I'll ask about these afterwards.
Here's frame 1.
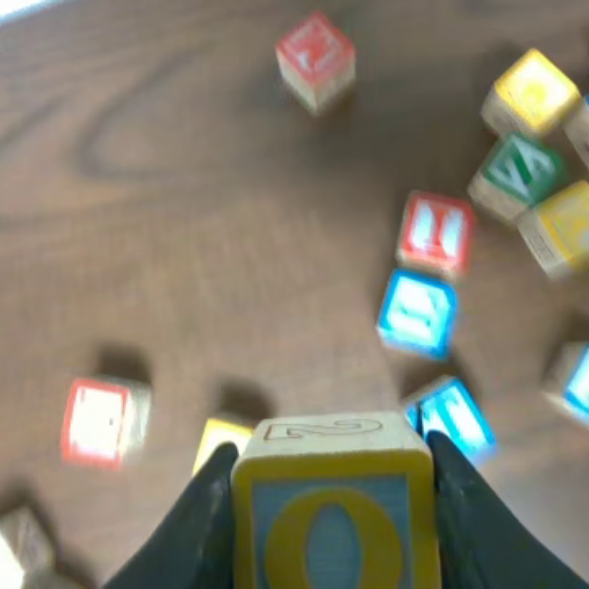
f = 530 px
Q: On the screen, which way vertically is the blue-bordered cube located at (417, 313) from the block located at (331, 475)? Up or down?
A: up
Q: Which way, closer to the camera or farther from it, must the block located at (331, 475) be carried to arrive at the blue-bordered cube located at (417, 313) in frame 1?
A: farther
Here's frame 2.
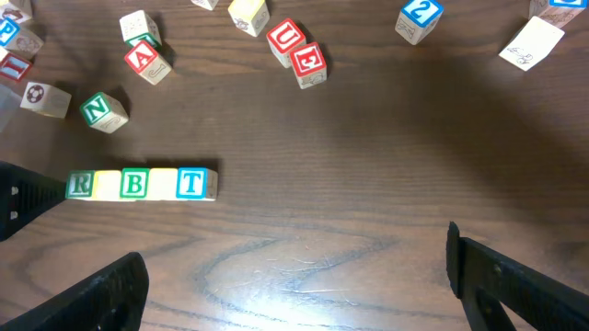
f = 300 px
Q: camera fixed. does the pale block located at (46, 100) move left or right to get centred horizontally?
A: right
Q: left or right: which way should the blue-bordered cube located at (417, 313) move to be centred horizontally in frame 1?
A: left
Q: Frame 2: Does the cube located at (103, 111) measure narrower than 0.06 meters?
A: yes
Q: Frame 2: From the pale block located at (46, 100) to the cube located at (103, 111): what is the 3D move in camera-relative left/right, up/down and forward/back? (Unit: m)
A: right by 0.07, then down by 0.01, then back by 0.01
